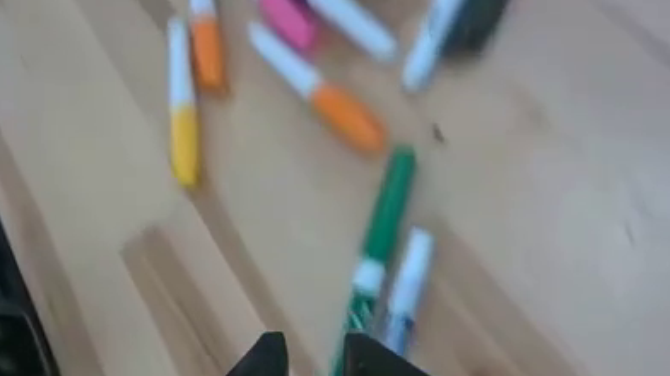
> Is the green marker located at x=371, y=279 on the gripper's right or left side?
Right.
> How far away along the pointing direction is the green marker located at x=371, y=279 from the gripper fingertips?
9.1 cm.
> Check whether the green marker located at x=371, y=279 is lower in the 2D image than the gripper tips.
No.
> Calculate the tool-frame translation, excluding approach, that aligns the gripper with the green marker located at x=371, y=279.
Right 2.9 cm, down 2.4 cm.
